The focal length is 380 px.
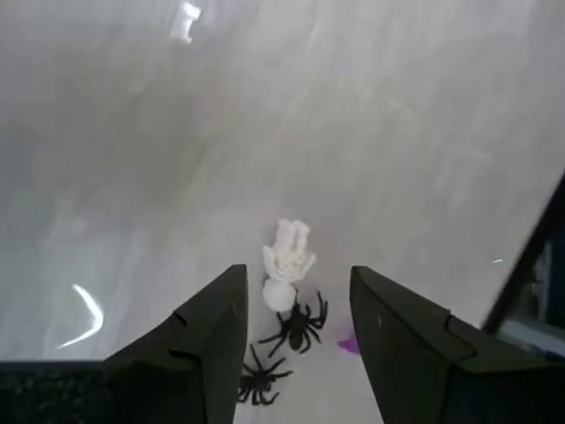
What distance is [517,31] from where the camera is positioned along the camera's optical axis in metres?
0.159

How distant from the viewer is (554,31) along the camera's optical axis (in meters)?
0.167

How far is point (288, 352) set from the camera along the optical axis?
0.553 ft

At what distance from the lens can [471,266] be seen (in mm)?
197

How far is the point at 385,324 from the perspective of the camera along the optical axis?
0.082 metres

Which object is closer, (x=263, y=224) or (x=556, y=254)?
(x=263, y=224)

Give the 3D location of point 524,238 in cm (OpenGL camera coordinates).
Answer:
(12.7, -1.4, -20.5)

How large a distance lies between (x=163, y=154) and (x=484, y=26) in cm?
13.3

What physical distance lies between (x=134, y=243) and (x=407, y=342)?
0.093m

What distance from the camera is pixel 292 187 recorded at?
0.143 m

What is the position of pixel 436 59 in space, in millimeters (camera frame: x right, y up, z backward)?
(59, 59, -149)

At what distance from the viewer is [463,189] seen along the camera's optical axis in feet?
0.581

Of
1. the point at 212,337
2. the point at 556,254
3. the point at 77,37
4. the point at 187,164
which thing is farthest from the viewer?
the point at 556,254

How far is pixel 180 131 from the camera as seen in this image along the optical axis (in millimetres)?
121

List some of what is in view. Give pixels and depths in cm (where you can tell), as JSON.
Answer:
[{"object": "purple trinket", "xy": [349, 345]}, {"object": "white skeleton trinket", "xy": [287, 262], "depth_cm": 14.7}]

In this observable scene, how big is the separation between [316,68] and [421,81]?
0.152ft

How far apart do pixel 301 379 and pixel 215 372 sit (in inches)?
4.89

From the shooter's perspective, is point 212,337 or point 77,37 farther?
point 77,37
